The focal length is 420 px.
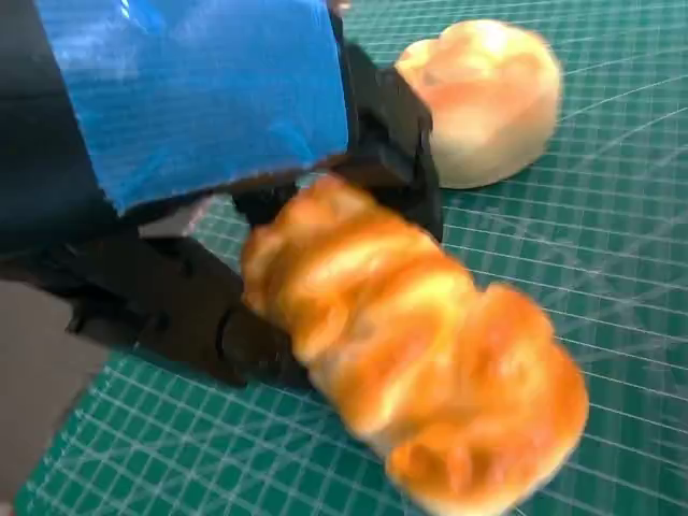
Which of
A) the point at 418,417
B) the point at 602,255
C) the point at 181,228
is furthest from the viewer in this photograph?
the point at 181,228

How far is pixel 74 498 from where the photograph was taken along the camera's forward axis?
0.16 m

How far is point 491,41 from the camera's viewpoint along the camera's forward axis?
0.553 feet

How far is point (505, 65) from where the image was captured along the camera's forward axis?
0.17 meters

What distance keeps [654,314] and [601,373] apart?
0.03m

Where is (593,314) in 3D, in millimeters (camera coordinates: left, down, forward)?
(-88, 19, 147)

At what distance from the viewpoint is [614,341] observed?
0.14 m

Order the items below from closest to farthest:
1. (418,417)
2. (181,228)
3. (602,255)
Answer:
1. (418,417)
2. (602,255)
3. (181,228)

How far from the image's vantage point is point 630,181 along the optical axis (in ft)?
0.56

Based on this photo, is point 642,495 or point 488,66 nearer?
point 642,495

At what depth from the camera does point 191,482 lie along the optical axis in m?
0.15

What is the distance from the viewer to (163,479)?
153mm

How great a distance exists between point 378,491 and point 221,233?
0.459 feet

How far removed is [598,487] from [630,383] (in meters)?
0.03

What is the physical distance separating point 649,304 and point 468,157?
0.08 m

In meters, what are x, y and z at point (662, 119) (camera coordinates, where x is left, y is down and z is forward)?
(-0.142, -0.062, 0.185)

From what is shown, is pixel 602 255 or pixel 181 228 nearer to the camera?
pixel 602 255

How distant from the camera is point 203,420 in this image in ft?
0.53

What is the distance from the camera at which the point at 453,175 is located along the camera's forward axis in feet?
0.59

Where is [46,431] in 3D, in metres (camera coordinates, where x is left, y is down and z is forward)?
(0.127, 0.073, 0.178)

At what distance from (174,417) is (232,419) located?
1.02 inches

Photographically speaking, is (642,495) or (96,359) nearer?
(642,495)

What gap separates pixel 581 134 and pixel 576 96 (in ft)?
0.09
